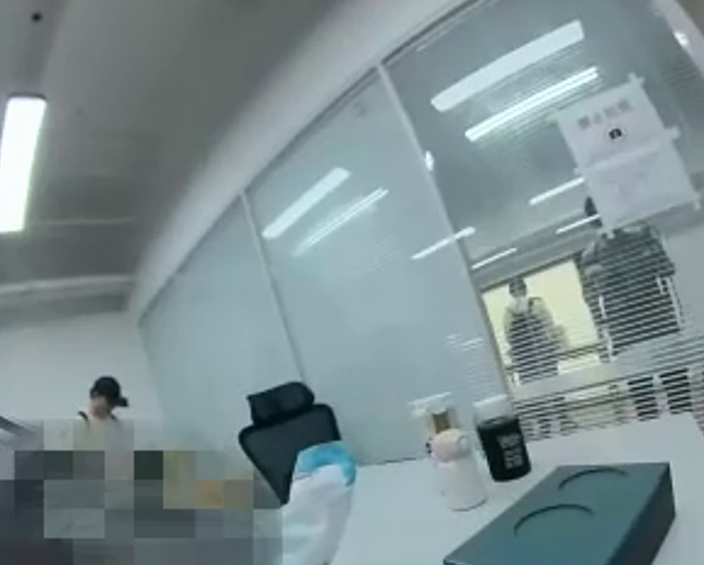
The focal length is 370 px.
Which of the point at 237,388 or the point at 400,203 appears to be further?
the point at 237,388

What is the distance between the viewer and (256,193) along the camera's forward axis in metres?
2.257

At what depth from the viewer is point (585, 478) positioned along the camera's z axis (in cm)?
34.0

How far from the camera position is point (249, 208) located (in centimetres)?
229.8

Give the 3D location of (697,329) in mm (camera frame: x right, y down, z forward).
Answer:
(1100, 69, 928)

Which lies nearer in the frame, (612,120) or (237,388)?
(612,120)

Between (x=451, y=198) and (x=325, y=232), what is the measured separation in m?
0.678

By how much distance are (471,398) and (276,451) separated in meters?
0.900

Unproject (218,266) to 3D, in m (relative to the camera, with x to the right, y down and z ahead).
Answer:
(-0.913, -0.134, 2.543)

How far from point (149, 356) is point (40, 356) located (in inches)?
42.06

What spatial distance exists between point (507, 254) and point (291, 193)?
1.209m

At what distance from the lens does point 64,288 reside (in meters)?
3.174

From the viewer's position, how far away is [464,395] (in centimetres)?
142.7

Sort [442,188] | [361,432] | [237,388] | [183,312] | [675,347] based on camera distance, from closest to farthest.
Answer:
[675,347] → [442,188] → [361,432] → [237,388] → [183,312]

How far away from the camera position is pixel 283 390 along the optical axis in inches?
68.82

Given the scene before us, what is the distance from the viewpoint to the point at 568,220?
1.212 metres

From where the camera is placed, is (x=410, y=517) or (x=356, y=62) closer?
(x=410, y=517)

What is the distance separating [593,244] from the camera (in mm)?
1160

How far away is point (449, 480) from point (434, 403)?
145mm

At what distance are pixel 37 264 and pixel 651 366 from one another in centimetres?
466.7

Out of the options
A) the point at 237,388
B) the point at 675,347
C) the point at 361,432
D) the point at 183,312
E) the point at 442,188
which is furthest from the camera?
the point at 183,312

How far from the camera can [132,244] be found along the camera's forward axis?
345.4cm

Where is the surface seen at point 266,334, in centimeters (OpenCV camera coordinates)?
(-51.7, 30.2, 221.3)
